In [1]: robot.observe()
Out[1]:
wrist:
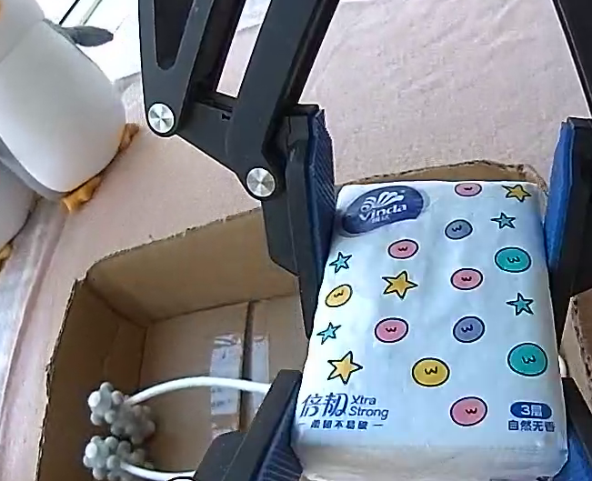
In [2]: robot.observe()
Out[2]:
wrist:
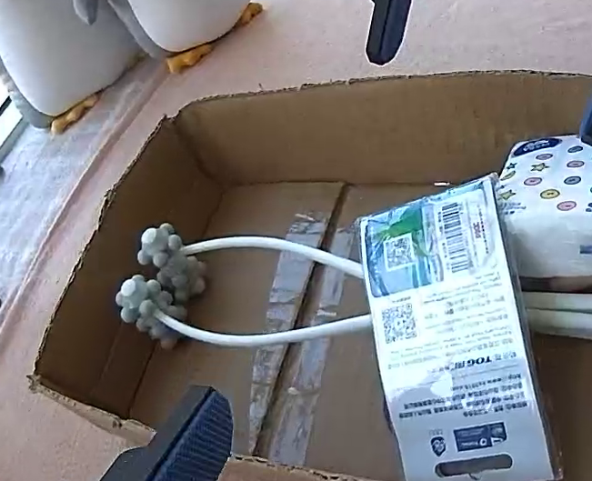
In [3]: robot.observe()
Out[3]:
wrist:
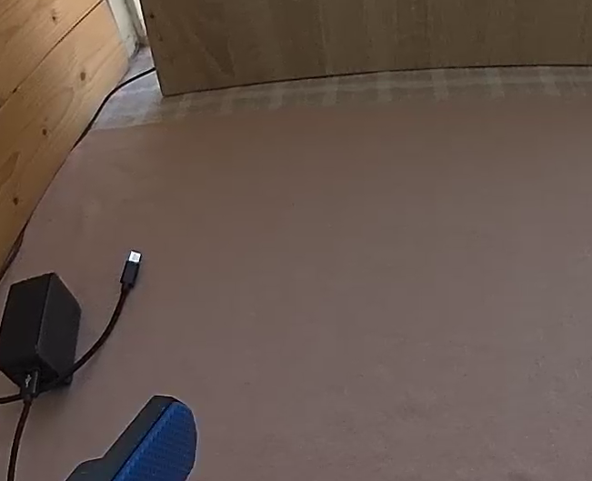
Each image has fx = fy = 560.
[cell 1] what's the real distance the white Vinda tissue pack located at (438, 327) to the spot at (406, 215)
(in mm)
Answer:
Approximately 31 mm.
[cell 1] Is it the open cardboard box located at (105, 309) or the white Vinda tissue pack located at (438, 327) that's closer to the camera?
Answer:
It looks like the white Vinda tissue pack is nearer.
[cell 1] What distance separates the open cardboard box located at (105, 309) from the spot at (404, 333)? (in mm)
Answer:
Roughly 294 mm in a straight line.
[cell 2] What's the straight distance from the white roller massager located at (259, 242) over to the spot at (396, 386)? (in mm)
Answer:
Approximately 107 mm.
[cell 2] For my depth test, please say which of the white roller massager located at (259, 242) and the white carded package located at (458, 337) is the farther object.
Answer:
That would be the white roller massager.
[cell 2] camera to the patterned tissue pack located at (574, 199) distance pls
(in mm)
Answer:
196 mm from the camera.
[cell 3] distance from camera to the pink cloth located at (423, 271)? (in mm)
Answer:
That's 360 mm.
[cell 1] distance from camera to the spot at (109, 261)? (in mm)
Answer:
341 mm, roughly.
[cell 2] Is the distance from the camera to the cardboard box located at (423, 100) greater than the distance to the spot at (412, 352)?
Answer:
Yep
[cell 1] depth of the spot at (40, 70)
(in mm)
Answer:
Its depth is about 463 mm.
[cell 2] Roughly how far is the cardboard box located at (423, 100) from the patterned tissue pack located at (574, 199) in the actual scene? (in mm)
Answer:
Roughly 102 mm in a straight line.
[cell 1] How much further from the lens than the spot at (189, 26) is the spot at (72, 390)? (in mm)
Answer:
215 mm behind.
